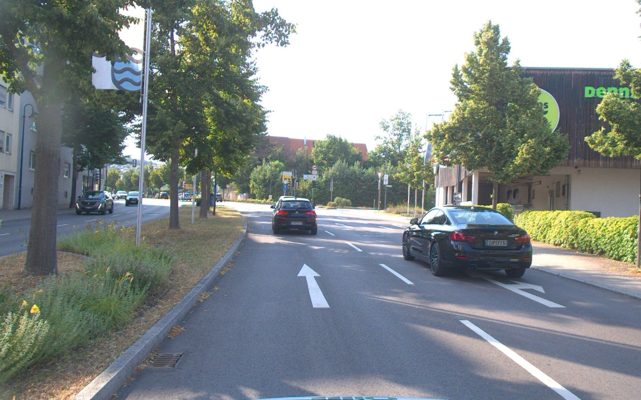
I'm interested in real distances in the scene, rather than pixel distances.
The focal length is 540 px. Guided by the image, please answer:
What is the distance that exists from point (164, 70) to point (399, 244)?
9.25 metres

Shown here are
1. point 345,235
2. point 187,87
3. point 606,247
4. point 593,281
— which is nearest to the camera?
point 593,281

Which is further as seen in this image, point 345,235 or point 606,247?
point 345,235

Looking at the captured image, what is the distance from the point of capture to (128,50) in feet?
22.2

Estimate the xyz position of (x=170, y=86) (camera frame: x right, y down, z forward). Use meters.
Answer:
(-5.80, -3.96, 20.18)

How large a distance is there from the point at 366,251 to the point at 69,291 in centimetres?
1020

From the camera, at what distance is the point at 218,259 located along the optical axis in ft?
39.2

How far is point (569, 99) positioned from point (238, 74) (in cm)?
2105

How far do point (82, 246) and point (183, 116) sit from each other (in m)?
7.57

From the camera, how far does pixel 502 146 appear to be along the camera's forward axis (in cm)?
2236

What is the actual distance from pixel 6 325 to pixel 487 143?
838 inches

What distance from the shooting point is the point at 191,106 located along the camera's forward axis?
17629 mm

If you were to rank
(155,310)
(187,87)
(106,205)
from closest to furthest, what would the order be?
(155,310), (187,87), (106,205)

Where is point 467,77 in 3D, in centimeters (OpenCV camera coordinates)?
(628, -506, 2389)

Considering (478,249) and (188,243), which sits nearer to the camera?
(478,249)

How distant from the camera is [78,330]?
472 cm

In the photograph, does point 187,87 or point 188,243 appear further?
point 187,87

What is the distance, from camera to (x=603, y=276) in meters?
10.9

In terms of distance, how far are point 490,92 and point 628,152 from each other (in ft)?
40.9

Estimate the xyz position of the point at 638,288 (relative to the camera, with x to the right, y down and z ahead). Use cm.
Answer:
(551, 154, 949)

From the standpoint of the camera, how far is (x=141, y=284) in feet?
23.8

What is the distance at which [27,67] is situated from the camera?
7687 mm

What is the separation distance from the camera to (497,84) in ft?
76.2
